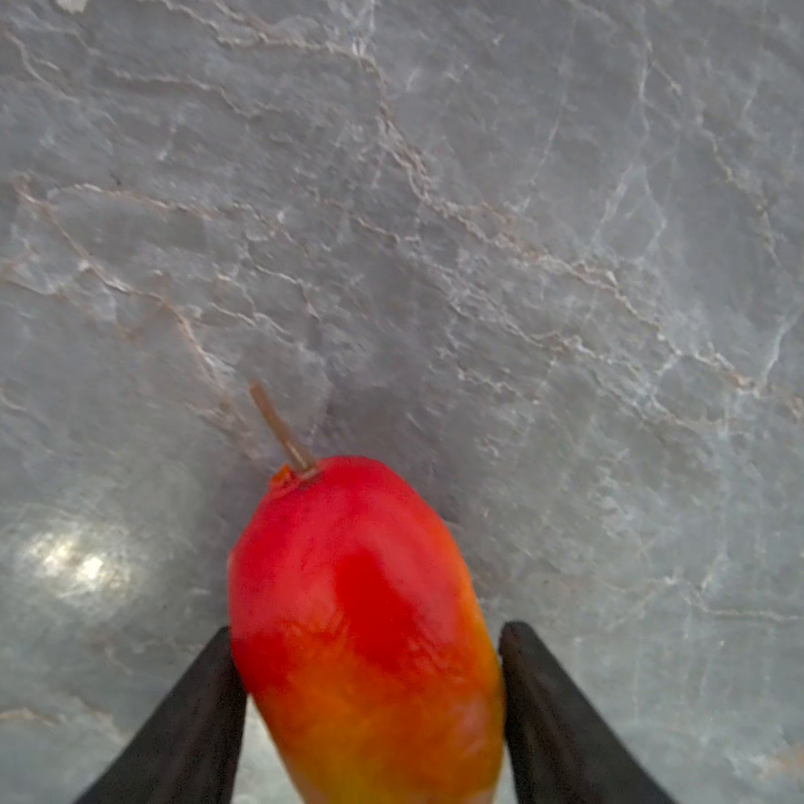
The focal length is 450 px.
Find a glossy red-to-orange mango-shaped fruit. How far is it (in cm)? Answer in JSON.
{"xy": [366, 662], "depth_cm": 6.9}
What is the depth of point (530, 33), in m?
0.118
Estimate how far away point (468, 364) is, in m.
0.118
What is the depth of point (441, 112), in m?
0.114
